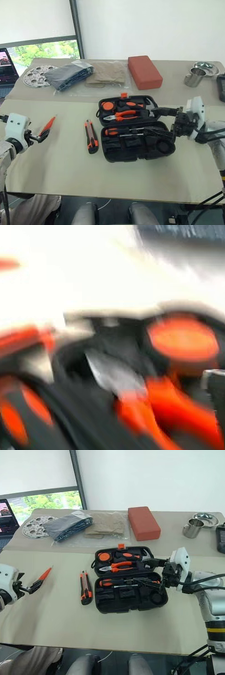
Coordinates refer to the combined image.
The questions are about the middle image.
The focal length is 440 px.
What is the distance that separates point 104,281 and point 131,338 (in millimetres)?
143

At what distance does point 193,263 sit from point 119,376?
0.25m

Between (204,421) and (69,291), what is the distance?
22.1 centimetres

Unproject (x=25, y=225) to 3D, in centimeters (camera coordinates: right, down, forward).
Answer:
(-11.3, -14.5, 56.9)

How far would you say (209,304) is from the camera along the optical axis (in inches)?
16.53

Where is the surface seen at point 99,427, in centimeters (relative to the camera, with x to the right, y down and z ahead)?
(-0.7, 4.8, 23.4)

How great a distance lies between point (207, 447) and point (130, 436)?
44mm

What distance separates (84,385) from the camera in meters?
0.27

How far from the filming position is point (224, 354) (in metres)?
0.30

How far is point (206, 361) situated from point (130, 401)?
6.5cm

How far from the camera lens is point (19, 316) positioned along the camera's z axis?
37.7cm

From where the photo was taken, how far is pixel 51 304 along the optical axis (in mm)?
400

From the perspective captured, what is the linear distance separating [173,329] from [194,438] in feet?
0.31

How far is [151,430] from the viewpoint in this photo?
0.24 meters

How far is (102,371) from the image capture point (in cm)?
28.6

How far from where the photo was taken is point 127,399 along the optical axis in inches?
10.27

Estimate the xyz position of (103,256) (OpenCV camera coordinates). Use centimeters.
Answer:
(-1.1, -9.0, 50.1)

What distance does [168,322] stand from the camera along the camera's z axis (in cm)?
33.3
